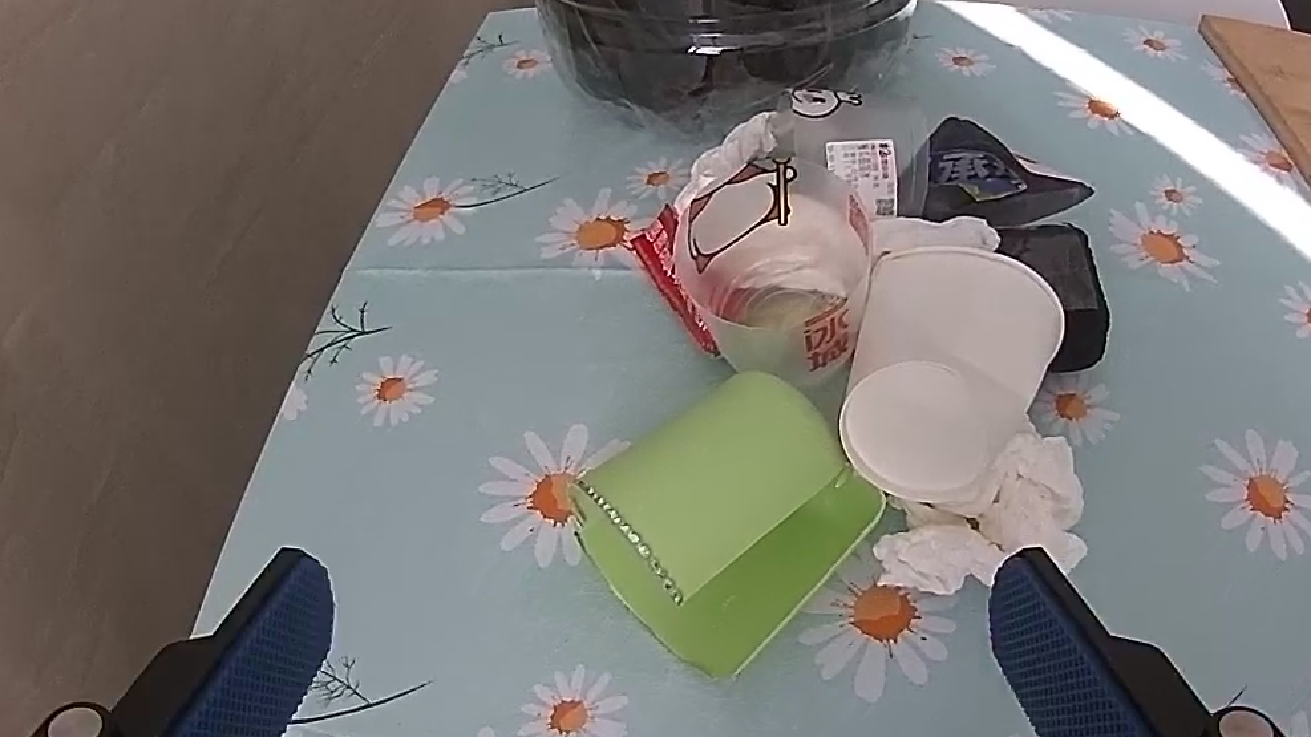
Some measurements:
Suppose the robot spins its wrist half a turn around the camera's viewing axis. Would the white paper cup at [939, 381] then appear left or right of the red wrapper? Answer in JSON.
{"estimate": "left"}

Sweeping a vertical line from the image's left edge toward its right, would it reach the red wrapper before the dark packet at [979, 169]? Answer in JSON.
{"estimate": "yes"}

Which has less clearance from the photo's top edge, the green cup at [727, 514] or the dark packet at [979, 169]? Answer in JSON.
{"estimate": "the dark packet"}

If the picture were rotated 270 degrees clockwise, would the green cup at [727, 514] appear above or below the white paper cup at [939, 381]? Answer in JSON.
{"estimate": "below"}

